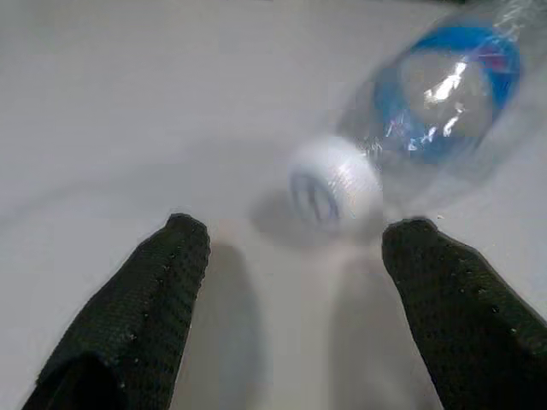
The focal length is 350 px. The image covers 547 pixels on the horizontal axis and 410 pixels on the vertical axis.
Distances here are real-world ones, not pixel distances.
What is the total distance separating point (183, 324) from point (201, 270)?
0.021 m

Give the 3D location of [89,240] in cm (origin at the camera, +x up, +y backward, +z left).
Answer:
(-1.4, -12.6, 6.5)

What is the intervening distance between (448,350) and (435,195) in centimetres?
10.1

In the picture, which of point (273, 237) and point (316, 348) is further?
point (273, 237)

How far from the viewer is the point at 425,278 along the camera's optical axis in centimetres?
7.8

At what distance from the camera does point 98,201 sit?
0.141 meters

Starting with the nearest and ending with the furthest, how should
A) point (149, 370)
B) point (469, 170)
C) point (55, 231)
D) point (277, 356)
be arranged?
point (149, 370) → point (277, 356) → point (55, 231) → point (469, 170)

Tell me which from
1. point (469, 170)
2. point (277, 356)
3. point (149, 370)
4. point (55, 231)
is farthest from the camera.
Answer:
point (469, 170)

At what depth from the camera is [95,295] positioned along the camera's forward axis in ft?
0.211

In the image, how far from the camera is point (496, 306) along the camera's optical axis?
0.060m

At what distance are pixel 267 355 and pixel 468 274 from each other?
0.060 metres

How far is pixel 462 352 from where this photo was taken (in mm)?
65

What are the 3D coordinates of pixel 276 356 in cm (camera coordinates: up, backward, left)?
(-4.4, -10.1, -0.2)

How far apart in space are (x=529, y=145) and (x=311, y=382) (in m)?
0.187

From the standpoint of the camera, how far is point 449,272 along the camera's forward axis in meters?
0.069

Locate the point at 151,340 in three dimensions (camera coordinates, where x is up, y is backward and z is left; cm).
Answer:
(-2.4, -6.2, 2.1)

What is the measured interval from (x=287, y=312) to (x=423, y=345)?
0.044 m

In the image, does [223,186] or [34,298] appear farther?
[223,186]

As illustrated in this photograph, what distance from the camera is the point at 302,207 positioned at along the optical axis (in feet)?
0.461

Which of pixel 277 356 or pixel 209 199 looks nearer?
pixel 277 356

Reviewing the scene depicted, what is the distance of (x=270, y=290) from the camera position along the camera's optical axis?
117 millimetres

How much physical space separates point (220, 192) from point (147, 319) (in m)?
0.091

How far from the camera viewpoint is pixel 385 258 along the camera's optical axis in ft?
0.342
